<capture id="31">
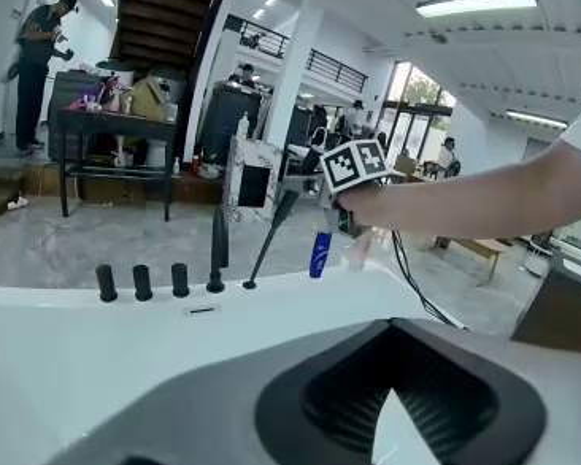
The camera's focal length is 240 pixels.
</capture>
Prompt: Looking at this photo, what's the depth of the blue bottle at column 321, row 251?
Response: I'd estimate 86 cm.

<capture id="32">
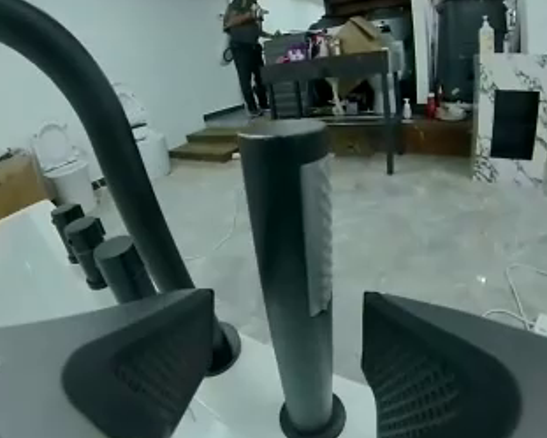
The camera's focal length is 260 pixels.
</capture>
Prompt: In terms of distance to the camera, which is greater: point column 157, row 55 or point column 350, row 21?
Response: Looks like point column 157, row 55.

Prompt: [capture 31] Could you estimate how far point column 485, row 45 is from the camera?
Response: About 164 cm from the camera.

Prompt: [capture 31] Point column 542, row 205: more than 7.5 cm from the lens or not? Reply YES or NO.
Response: YES.

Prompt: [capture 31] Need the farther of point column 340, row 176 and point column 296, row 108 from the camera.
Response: Point column 296, row 108, I'd say.

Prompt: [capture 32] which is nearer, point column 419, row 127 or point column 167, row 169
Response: I'd say point column 419, row 127.

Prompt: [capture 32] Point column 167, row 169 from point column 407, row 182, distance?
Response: I get 225 cm.

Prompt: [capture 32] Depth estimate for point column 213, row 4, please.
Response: The camera is 311 cm from point column 213, row 4.

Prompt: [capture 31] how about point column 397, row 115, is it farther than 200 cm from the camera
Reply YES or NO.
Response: YES.

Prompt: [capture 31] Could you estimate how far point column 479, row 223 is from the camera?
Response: 25 cm or so.

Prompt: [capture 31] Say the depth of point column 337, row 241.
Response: 263 cm, roughly.

